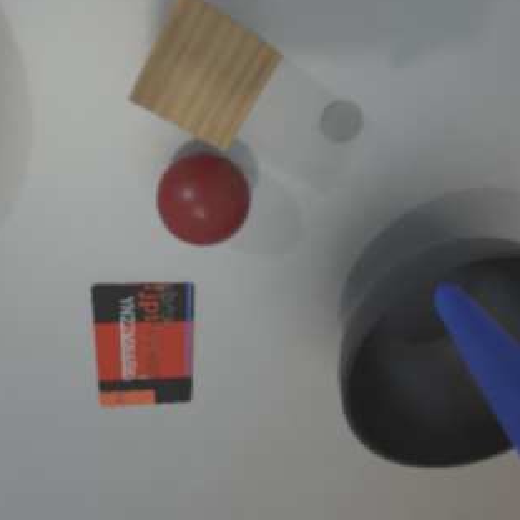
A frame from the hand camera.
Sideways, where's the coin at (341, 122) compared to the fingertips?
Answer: Right: 5 cm.
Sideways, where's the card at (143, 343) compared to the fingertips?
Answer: Left: 5 cm.
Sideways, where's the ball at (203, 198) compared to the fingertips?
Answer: Left: 1 cm.
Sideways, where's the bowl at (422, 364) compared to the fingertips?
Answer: Right: 11 cm.
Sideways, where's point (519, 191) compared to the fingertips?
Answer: Right: 16 cm.
